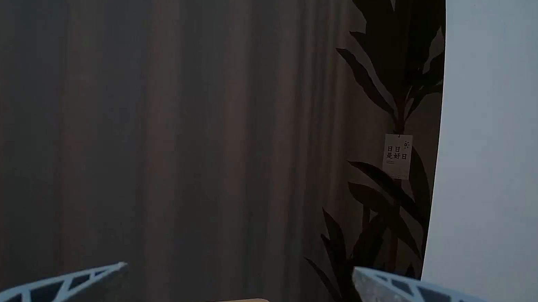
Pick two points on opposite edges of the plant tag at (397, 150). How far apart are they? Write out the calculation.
Real span: about 12.5 cm
Endpoints: (394, 178), (399, 134)
Apparent span = sqrt((399 - 394)^2 + (178 - 134)^2) = 44 px
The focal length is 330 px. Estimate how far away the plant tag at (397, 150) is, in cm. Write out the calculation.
Depth = focal length * real span / apparent span = 330 * 12.5 / 44 = 93.8 cm
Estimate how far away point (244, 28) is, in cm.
102.6
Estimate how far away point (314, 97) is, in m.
1.136
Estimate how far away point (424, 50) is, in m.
0.903
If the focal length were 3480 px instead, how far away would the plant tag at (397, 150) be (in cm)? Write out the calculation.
Depth = focal length * real span / apparent span = 3480 * 12.5 / 44 = 988.6 cm
